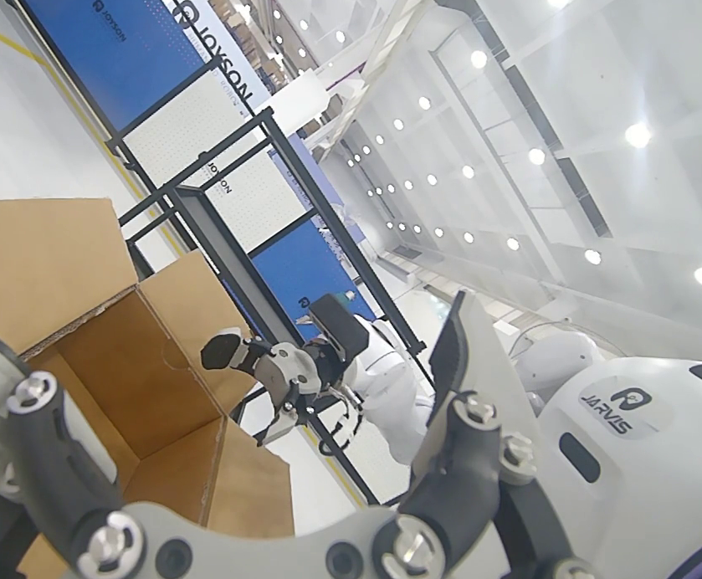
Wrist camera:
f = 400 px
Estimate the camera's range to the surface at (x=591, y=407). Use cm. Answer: I'd say 48.1 cm.
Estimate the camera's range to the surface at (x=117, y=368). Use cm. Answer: I'd say 51.6 cm.
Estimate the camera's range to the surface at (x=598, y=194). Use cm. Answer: I'd say 550.0 cm.
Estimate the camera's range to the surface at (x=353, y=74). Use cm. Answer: I'd say 608.0 cm.
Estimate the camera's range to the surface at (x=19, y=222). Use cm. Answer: I'd say 27.3 cm.
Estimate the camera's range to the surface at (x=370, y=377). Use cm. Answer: I'd say 53.3 cm.
